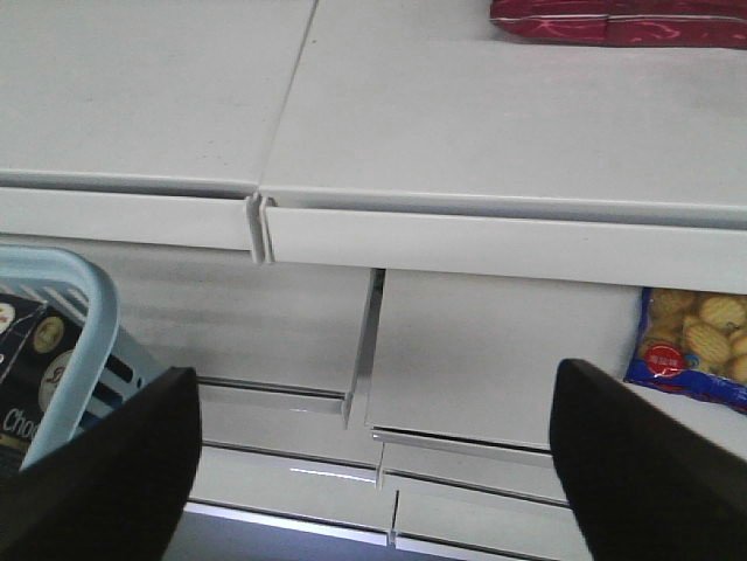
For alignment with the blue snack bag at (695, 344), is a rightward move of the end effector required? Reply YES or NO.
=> YES.
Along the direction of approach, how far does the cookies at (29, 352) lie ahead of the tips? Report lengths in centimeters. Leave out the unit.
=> 15.9
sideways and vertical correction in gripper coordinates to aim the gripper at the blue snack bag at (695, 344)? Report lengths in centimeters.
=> right 25.9 / down 15.5
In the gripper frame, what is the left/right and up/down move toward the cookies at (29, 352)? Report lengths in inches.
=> left 6.8 / down 3.0
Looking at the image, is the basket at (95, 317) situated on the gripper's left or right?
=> left
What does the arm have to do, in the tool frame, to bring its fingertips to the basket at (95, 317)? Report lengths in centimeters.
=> left 14.1 / down 6.0 / forward 16.6
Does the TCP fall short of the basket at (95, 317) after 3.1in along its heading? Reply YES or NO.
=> YES.
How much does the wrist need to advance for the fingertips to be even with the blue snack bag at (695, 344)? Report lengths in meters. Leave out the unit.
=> 0.305
